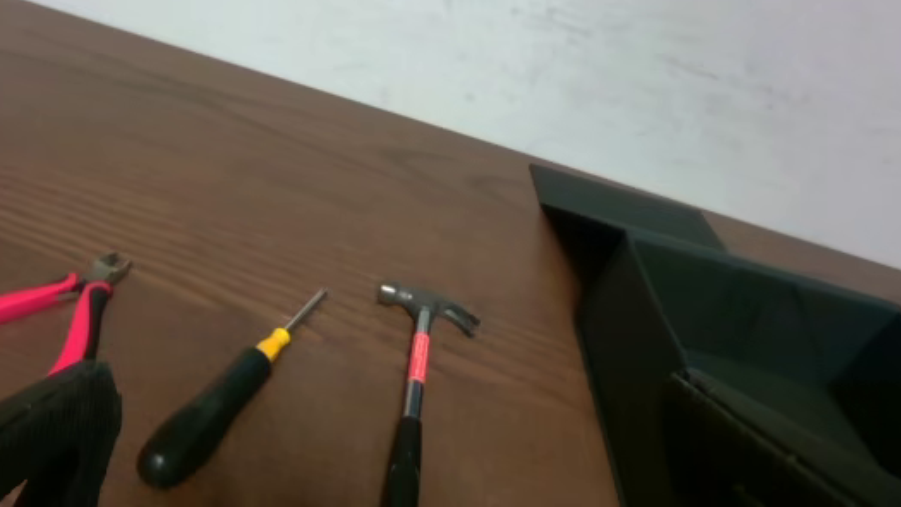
Input: sideways offset the black-handled screwdriver at <187, 437> vs gripper
Use cm.
Output: left: 8.7 cm
Input: Find the left/right offset of the small hammer at <424, 303> relative to the tips of the gripper. Use cm.
Output: right: 2.2 cm
Input: How far must I push the gripper forward so the fingertips line up with the black-handled screwdriver at <187, 437>, in cm?
Output: approx. 9.9 cm
Input: From the tips of the fingers, how far forward along the approach axis is the small hammer at <424, 303>, in cm?
Output: approx. 22.1 cm
